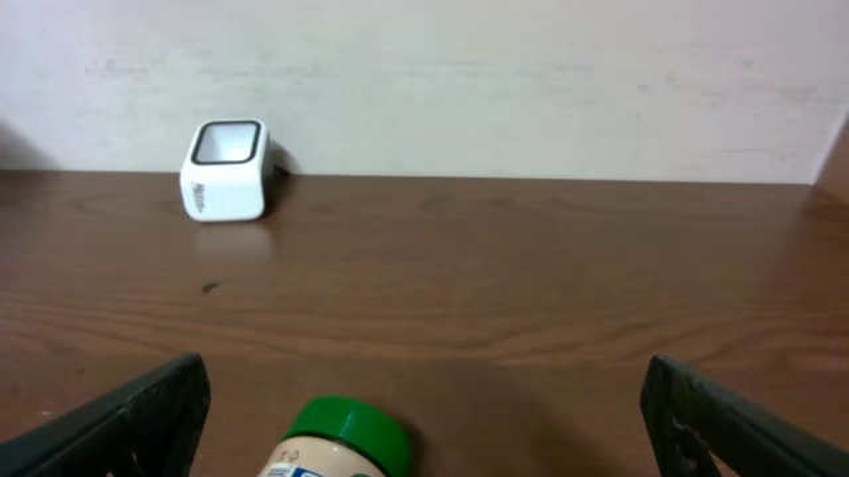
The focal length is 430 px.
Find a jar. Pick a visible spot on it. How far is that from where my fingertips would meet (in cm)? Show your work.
Where the fingertips would meet: at (419, 394), depth: about 9.5 cm
Jar: at (346, 441), depth: about 19.5 cm
Forward = object depth - fingertip depth = 19.5 - 9.5 = 10.0 cm
Right of the fingertips: about -3.3 cm
Down from the fingertips: about 5.9 cm
Total distance = sqrt(forward^2 + right^2 + down^2) = sqrt(10.0^2 + (-3.3)^2 + 5.9^2) = 12.1 cm
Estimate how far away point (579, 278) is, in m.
0.413
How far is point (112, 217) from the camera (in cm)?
50.7
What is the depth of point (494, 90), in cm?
55.6
